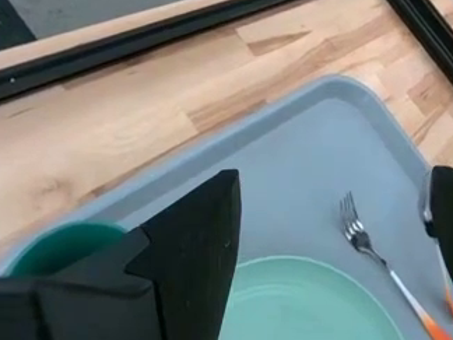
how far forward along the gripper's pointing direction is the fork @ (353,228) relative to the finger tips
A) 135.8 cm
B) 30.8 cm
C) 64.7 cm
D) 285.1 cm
B) 30.8 cm
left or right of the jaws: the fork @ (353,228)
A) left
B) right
B) right
